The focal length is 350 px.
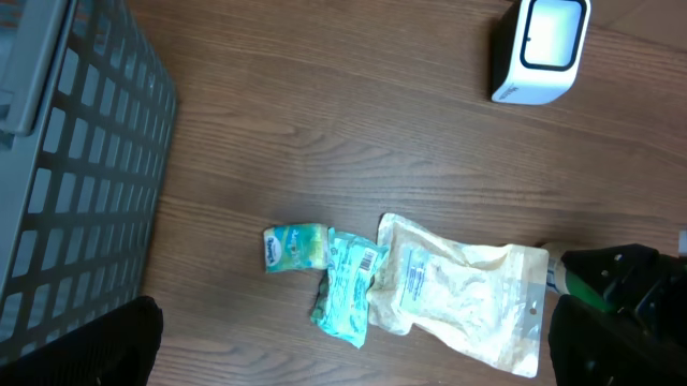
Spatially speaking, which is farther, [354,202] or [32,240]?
[354,202]

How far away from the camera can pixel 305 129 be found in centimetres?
45.4

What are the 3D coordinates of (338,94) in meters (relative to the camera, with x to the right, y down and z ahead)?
(-0.009, -0.131, 0.461)

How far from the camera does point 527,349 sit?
0.428 meters

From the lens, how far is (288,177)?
0.448 metres

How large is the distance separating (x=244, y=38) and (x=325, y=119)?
0.493 feet

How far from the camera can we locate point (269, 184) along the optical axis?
1.460ft

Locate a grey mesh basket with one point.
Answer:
[64,161]

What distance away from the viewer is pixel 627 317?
326 millimetres

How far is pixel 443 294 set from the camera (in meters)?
0.427

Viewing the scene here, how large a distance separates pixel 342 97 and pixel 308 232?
0.184 m

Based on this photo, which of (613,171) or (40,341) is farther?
(613,171)

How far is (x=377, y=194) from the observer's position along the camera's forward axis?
0.458m

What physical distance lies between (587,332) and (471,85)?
0.451 m

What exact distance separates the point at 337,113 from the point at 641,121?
0.445 metres

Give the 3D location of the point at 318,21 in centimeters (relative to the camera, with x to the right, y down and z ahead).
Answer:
(-3.6, -23.0, 46.4)

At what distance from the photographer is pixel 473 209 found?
0.470m

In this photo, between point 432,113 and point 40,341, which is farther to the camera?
point 432,113
